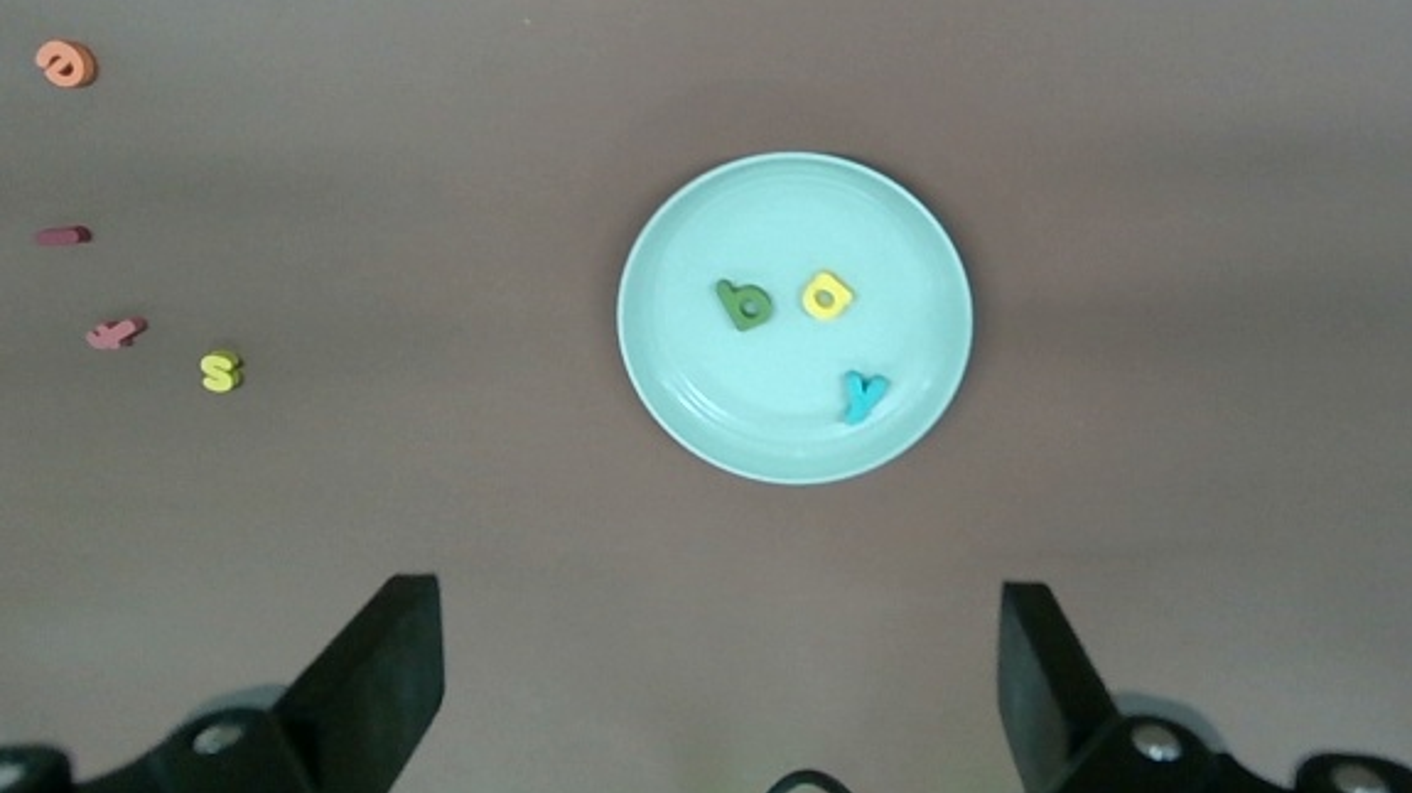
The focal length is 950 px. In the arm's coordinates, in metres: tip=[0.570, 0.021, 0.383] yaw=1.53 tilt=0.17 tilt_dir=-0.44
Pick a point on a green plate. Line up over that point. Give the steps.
Green plate: pixel (762, 376)
Going straight down, the gripper lands at: (809, 184)
Offset right in the picture ≈ -0.027 m
Offset up in the picture ≈ -0.117 m
Picture right, in the arm's axes = (cos(yaw), sin(yaw)) = (cos(1.53), sin(1.53)) = (0.041, 0.999)
Picture up, in the arm's axes = (-sin(yaw), cos(yaw)) = (-0.999, 0.041)
Move = offset right · picture right + offset up · picture up = -0.027 · (0.041, 0.999) + (-0.117) · (-0.999, 0.041) = (0.116, -0.032) m
New position = tip + move = (0.570, 0.021) + (0.116, -0.032) = (0.686, -0.011) m
Distance to move = √(0.116² + (-0.032)²) = 0.120 m
Already lined up (within 0.02 m)? 0.120 ≥ 0.02, so no
